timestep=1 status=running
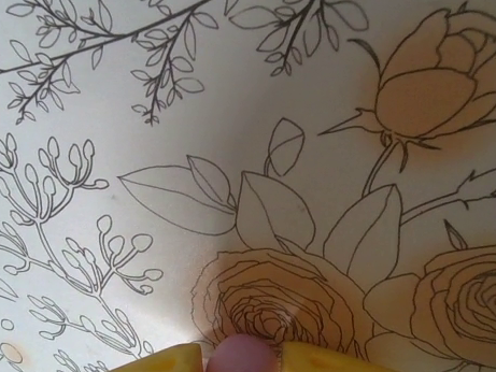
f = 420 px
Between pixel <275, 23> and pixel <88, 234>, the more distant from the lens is pixel <88, 234>.
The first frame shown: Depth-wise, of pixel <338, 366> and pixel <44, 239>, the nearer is pixel <338, 366>.
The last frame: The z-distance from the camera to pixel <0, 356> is 136mm.
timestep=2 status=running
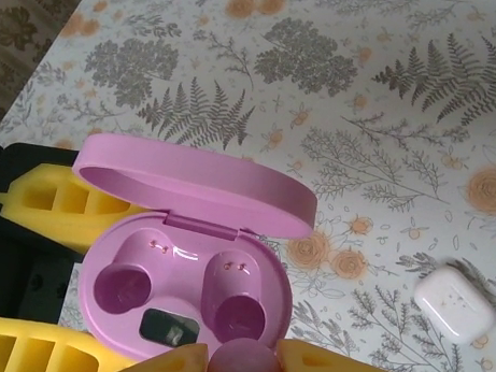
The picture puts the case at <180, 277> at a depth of 113mm.
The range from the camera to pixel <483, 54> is 422mm.
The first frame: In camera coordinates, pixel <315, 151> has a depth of 70mm.
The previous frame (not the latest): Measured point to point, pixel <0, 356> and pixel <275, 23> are 140mm apart.
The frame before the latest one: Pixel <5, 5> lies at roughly 78mm from the camera.
